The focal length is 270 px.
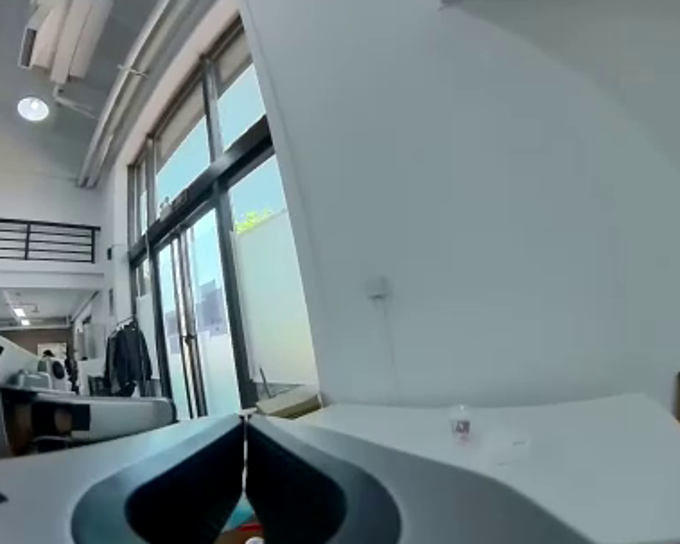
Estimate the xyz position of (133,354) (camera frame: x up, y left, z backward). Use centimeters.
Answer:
(-98.4, 235.5, -245.0)

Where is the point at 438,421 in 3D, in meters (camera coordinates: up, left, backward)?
(-0.452, -0.329, -0.804)

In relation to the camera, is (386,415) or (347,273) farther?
(347,273)

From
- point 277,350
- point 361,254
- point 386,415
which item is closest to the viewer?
point 386,415

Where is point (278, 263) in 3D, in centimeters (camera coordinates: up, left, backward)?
(6.5, 42.0, -186.6)

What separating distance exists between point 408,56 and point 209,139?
2.022 meters

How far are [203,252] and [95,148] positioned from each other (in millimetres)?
3617

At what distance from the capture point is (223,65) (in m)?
2.568

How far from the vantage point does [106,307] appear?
3358 mm

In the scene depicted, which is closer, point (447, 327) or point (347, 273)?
point (447, 327)

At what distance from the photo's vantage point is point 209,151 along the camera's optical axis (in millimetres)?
2457

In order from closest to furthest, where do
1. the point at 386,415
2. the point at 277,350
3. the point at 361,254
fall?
the point at 386,415 → the point at 361,254 → the point at 277,350

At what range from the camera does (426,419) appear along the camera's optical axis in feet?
2.756

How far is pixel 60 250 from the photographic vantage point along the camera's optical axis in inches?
121.50

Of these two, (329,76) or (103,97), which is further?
(103,97)

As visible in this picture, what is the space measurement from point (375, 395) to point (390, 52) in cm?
154.4

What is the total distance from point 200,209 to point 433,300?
2.286m

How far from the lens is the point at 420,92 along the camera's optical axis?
1080 millimetres

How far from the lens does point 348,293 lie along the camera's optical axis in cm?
122.1

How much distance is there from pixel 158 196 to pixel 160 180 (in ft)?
0.807

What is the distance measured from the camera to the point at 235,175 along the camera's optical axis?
2.131 m

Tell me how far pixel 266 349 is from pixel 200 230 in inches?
55.53

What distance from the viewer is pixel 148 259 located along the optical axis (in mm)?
2929
